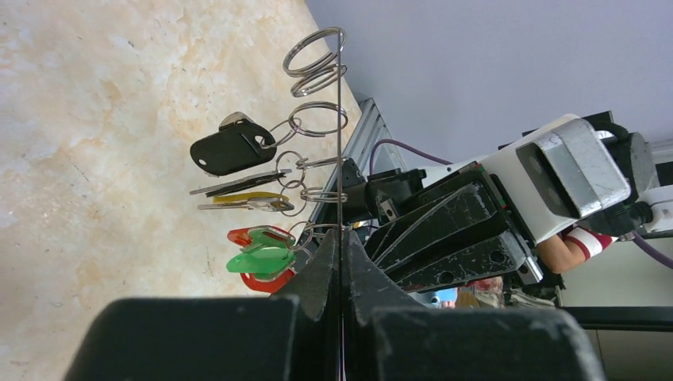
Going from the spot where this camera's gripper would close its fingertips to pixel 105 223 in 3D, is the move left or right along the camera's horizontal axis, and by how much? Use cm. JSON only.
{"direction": "left", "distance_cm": 19.9}

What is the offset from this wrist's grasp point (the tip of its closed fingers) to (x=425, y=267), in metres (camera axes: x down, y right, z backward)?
(0.028, 0.052, -0.062)

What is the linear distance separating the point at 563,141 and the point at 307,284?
13.7cm

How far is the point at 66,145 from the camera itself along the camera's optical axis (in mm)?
271

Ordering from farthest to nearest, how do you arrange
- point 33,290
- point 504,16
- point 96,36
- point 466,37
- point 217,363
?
point 466,37 → point 504,16 → point 96,36 → point 33,290 → point 217,363

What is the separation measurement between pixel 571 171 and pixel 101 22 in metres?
0.39

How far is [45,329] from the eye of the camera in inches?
9.53

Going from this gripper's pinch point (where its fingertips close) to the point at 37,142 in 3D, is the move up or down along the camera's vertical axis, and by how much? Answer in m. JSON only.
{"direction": "up", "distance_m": 0.056}

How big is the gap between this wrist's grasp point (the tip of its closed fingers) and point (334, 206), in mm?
411

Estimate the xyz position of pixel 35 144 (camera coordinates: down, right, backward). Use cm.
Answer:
(-3.5, -23.1, -25.5)

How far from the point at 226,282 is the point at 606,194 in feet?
1.14

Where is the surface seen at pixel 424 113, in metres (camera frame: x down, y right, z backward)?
(-0.173, 0.185, -0.773)

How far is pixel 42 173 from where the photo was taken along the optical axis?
256mm

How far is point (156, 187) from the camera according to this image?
1.078ft

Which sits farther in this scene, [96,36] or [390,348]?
[96,36]

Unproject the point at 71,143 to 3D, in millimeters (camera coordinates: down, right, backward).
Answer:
(-38, -220, -275)

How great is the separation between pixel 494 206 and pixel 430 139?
2.102 feet

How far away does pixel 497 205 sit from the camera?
198 millimetres

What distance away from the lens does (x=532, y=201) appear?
195 millimetres

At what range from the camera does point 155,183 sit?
328mm

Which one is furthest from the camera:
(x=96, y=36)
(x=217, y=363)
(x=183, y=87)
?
(x=183, y=87)

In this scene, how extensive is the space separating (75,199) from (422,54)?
24.45 inches

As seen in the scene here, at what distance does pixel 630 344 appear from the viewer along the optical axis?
136.09 inches

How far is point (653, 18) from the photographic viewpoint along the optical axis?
539 mm

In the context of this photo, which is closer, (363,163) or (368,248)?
(368,248)

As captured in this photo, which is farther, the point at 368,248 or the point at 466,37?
the point at 466,37

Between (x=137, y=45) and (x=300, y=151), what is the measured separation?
25.4 cm
